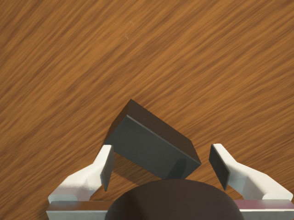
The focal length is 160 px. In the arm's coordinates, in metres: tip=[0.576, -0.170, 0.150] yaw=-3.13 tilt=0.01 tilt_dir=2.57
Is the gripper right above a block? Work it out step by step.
Block: pixel (152, 143)
Spot straight below the gripper: (156, 113)
Gap right in the picture ≈ -0.006 m
Gap up in the picture ≈ -0.012 m
Picture right, in the arm's axes = (cos(yaw), sin(yaw)) = (cos(-3.13), sin(-3.13)) = (-1.000, -0.012)
Picture up, in the arm's axes = (-sin(yaw), cos(yaw)) = (0.012, -1.000)
Move = gap right × picture right + gap up × picture up = -0.006 × (-1.000, -0.012) + (-0.012) × (0.012, -1.000) = (0.006, 0.012) m
Target = tip + move = (0.576, -0.170) + (0.006, 0.012) = (0.582, -0.158) m
Distance to move = √(0.006² + 0.012²) = 0.013 m
Lined up (within 0.02 m)? 0.013 < 0.02, so yes
